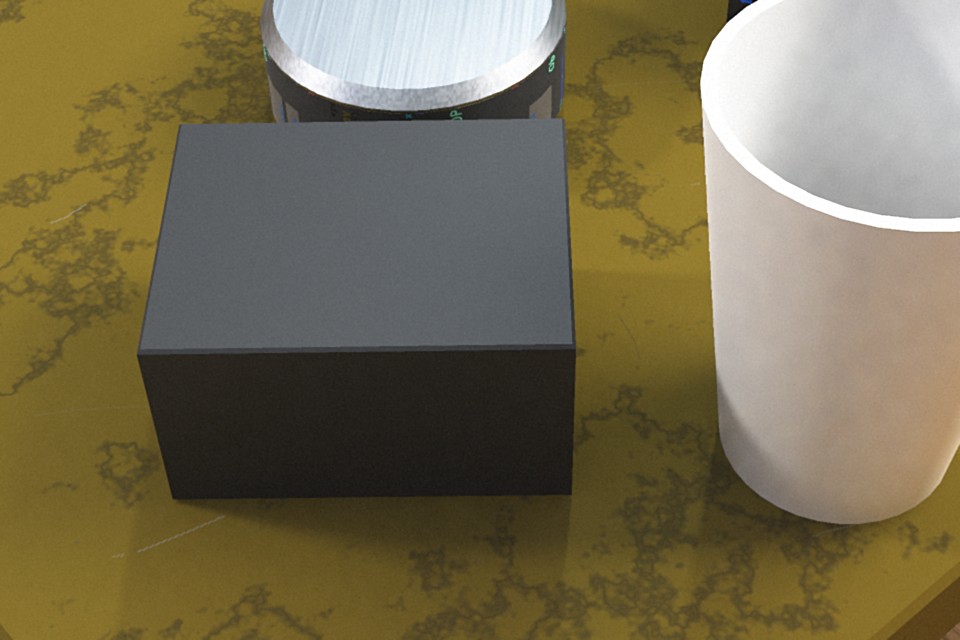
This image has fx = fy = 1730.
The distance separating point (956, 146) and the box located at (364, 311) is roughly 0.135 metres.
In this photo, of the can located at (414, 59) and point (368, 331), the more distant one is the can located at (414, 59).
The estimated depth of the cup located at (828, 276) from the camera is 0.329 metres.
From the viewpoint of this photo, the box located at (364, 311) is 0.373 metres away.
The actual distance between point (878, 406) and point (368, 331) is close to 0.108 metres.
